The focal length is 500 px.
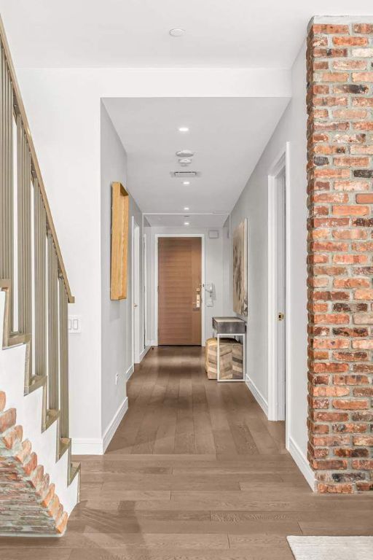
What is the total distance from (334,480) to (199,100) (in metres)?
2.60

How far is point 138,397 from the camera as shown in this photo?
512 centimetres

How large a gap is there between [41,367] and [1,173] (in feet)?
2.90

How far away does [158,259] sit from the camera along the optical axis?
989 cm

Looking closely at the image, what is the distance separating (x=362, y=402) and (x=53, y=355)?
5.54ft

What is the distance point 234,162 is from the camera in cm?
510

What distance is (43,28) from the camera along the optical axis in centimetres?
293

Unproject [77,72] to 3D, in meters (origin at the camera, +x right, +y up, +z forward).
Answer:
(-0.76, 1.44, 3.44)

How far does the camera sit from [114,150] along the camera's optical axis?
4.04 metres

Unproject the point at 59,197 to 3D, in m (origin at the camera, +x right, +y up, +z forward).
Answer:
(-0.87, 0.57, 3.41)

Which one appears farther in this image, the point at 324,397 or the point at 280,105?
the point at 280,105

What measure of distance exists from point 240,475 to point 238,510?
0.47 meters

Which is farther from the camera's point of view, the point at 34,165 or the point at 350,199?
the point at 350,199

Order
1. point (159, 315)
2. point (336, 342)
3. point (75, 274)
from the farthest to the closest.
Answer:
point (159, 315), point (75, 274), point (336, 342)

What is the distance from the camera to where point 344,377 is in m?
2.75

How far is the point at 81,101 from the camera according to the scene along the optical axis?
3.43 m

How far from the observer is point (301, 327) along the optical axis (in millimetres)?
3090

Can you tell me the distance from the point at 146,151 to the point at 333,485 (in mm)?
3244

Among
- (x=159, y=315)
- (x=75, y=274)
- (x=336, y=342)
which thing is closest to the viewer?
(x=336, y=342)

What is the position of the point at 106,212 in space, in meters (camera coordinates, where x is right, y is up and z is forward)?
(-0.58, 0.49, 3.62)

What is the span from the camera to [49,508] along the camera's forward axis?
213 cm

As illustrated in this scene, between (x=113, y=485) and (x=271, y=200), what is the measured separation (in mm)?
2665

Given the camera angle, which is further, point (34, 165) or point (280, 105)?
point (280, 105)
